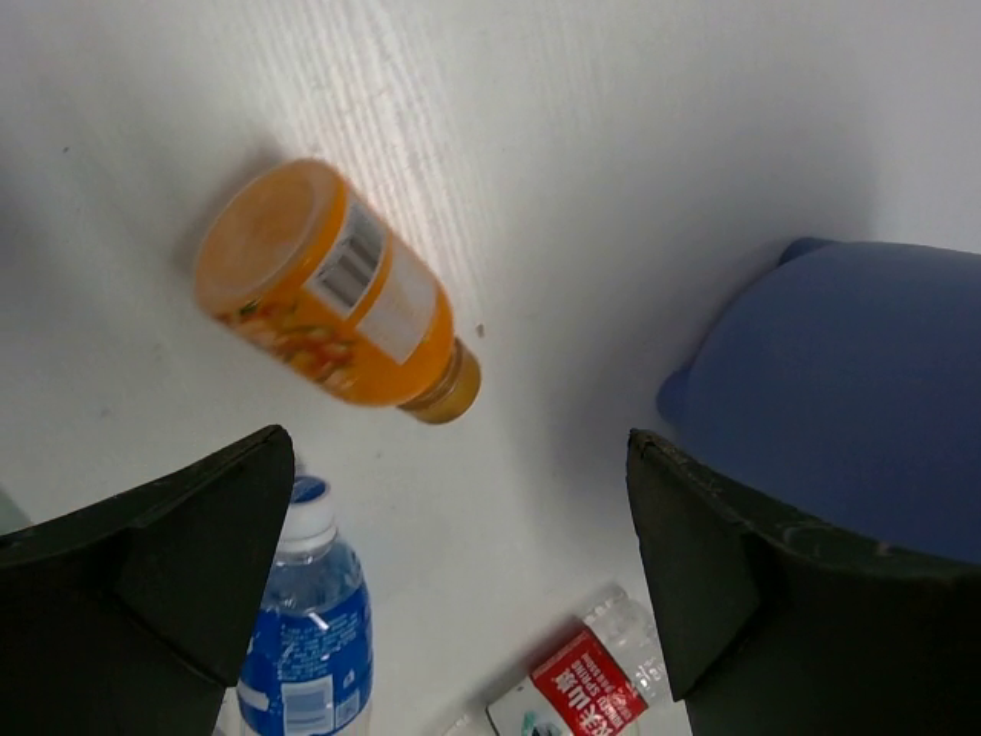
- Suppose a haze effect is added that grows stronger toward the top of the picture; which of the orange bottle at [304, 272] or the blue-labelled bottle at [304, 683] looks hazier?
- The orange bottle.
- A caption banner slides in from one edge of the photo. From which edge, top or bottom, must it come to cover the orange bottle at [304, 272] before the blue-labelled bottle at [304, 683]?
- Top.
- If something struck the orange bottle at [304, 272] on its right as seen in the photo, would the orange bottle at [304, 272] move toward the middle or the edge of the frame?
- The edge.
